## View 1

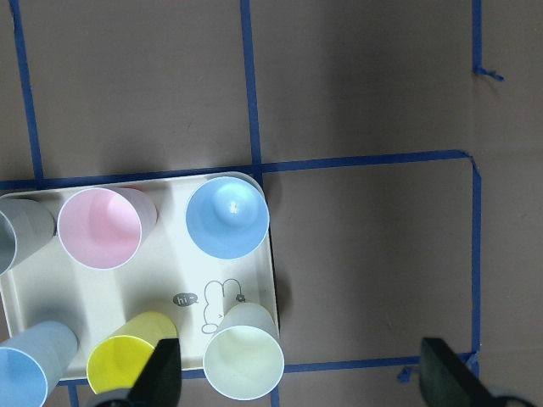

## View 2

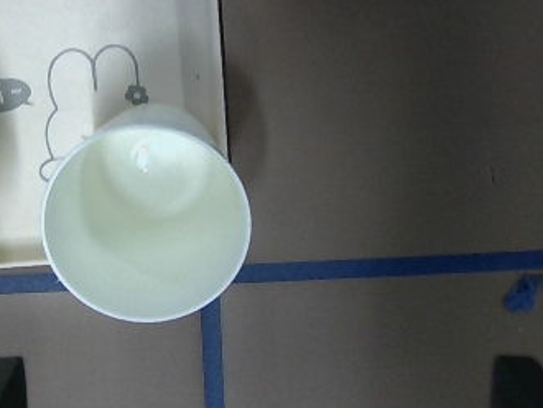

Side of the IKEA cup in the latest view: left.
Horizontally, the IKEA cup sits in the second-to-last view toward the left.
